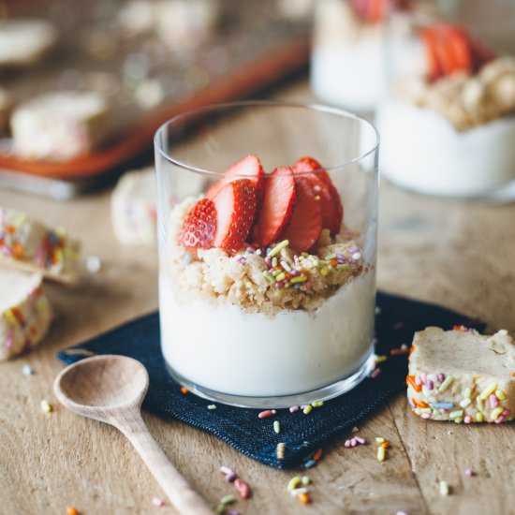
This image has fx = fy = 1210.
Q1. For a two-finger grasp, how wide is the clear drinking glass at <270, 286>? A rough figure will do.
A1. 3 in

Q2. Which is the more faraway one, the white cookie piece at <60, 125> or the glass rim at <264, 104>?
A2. the white cookie piece

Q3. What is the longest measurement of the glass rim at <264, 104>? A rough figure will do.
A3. 3 in

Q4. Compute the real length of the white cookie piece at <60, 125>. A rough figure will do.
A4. 2 in

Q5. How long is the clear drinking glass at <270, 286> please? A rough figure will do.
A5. 4 in

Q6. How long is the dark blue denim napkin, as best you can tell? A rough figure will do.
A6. 6 in

